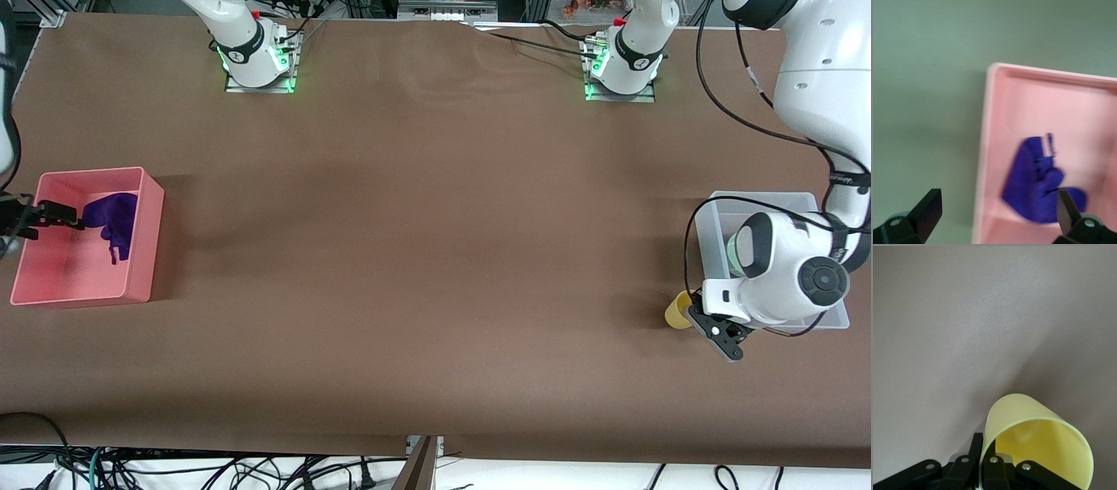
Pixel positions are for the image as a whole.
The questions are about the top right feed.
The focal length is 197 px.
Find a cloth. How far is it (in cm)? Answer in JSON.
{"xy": [1036, 188], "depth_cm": 34.3}
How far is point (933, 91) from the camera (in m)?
0.375
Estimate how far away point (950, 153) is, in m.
0.398
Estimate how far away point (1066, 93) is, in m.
0.357
